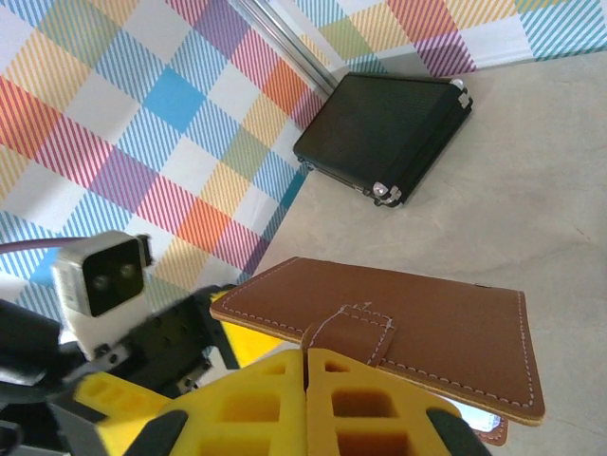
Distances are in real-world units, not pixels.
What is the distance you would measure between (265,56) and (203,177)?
0.289 m

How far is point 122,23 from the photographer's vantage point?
62.0 centimetres

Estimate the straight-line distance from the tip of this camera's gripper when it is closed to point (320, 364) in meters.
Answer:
0.014

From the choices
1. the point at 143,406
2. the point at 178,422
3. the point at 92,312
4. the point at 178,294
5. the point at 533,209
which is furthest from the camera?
the point at 178,294

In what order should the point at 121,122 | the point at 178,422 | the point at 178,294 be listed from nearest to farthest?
the point at 178,422
the point at 121,122
the point at 178,294

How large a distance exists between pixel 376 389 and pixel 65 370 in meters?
0.269

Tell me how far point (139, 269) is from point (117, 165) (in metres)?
0.487

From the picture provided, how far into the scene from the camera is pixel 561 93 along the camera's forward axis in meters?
0.487

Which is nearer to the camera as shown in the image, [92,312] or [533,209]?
[92,312]

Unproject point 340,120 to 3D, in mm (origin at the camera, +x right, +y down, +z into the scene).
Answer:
(79, -205, 702)

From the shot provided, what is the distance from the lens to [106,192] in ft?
2.130

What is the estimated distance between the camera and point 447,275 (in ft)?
1.566

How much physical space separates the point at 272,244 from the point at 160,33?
0.441 m

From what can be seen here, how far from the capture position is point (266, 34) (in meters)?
0.771

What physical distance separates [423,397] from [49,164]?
0.689m

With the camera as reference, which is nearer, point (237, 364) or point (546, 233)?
point (237, 364)

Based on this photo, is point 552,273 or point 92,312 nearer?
point 92,312

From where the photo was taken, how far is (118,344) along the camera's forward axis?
23.3 centimetres

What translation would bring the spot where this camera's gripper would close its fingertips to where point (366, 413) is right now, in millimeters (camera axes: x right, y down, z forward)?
(12, 1, -21)

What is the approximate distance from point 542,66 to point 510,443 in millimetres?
489

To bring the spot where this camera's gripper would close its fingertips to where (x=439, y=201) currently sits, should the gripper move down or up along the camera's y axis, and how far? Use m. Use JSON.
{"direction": "up", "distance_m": 0.075}

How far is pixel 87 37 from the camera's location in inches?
23.43

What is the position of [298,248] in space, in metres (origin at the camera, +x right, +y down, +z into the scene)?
(-0.002, 0.036, 0.710)

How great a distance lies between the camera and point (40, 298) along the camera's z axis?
608mm

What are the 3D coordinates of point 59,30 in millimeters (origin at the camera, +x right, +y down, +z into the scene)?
(-372, -307, 572)

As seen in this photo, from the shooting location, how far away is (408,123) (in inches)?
22.36

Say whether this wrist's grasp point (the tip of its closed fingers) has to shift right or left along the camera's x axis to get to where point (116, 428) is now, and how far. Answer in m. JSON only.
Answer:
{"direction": "left", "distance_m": 0.080}
